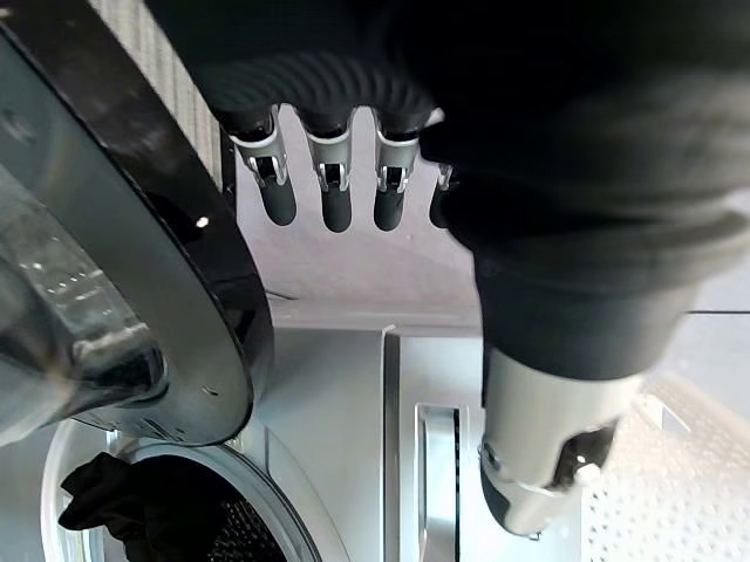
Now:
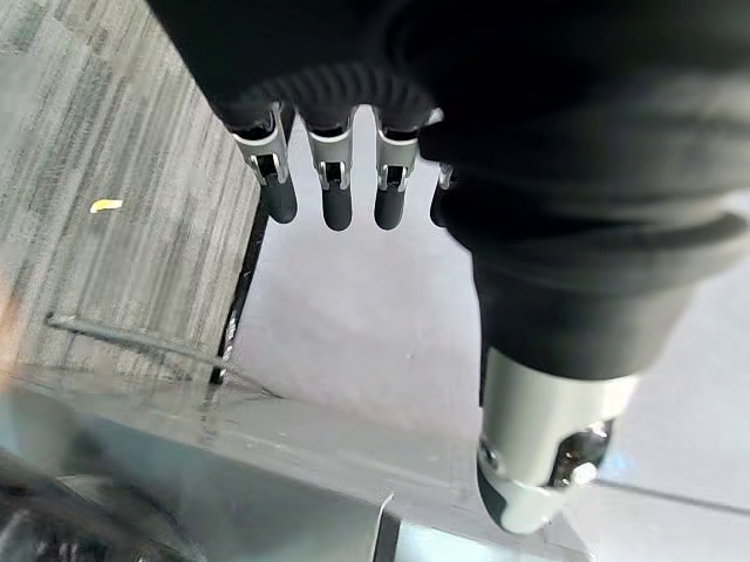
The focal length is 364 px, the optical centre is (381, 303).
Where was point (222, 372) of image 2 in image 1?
hidden
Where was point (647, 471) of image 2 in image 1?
hidden
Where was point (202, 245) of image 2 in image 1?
hidden
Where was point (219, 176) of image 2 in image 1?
[165, 83]
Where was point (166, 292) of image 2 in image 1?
hidden
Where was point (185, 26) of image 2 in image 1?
on the gripper
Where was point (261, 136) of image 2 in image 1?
on the gripper
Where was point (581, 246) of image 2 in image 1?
on the gripper
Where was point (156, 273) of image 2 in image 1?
hidden
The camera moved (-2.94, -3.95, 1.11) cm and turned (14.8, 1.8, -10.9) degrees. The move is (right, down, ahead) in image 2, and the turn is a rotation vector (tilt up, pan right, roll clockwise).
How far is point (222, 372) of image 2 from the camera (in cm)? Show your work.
Same point in image 1: hidden, so can't triangulate
Depth by eye ≈ 90.6 cm
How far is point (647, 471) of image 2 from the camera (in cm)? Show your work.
Same point in image 1: hidden, so can't triangulate
Depth by eye ≈ 66.2 cm
